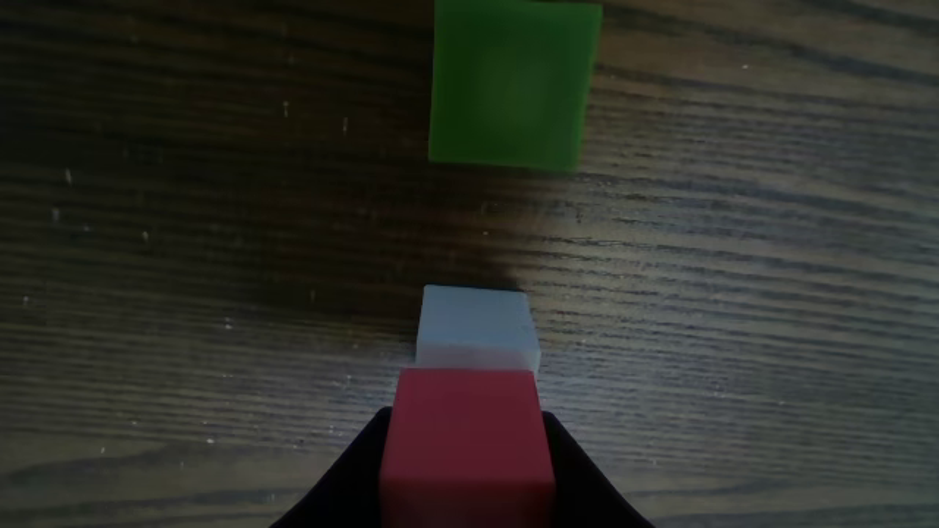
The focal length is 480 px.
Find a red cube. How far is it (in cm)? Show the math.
Position in the image: (467, 474)
Edge pixels: (385, 448), (547, 448)
Size in pixels = 547 − 385 = 162 px
Physical size ≈ 2.5 cm
Distance = focal length × physical size / size in pixels = 480 × 2.5 / 162 = 7.4 cm
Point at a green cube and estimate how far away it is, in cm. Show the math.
Position in the image: (514, 46)
Edge pixels: (435, 80), (589, 88)
Size in pixels = √((589 − 435)² + (88 − 80)²) = 154 px
Physical size ≈ 2.4 cm
Distance = focal length × physical size / size in pixels = 480 × 2.4 / 154 = 7.5 cm
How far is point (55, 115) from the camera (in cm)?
10.2
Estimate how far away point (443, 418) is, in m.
0.079
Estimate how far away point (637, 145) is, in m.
0.106
